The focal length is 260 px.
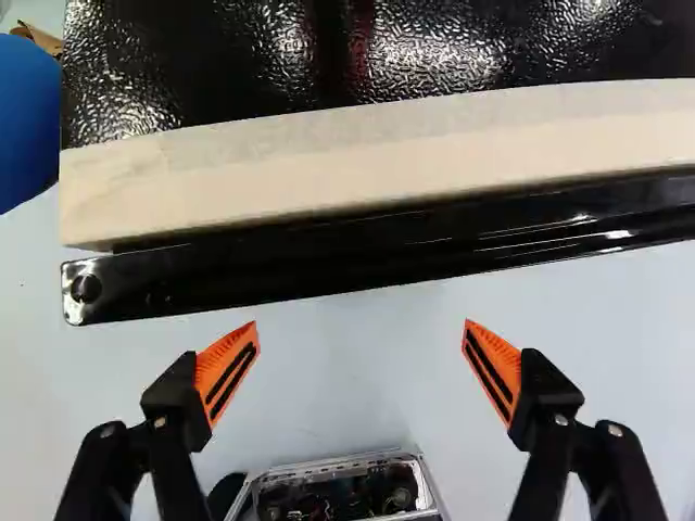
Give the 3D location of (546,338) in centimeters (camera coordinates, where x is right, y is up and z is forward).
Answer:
(66.5, -23.1, 90.2)

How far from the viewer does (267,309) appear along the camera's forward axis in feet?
2.958

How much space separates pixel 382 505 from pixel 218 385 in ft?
2.825

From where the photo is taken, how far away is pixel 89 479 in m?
0.083

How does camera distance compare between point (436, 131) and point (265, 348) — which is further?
point (265, 348)

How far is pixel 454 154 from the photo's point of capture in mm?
129

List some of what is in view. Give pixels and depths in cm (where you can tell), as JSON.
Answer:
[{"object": "pale wooden strip", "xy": [380, 152], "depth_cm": 12.8}, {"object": "fridge door", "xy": [380, 255]}]

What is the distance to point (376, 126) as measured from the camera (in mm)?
130

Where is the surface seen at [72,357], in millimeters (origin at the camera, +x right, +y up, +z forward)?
(-1003, -300, 883)

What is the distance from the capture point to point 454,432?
883mm

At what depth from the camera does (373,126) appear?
0.130 metres

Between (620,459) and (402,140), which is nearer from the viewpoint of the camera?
(620,459)

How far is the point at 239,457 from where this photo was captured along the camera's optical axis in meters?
0.867

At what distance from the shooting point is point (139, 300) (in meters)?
0.139

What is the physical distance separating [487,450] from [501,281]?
0.585m

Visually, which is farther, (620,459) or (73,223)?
(73,223)

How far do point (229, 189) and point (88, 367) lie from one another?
3.988 ft

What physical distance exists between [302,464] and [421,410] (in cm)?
43.0
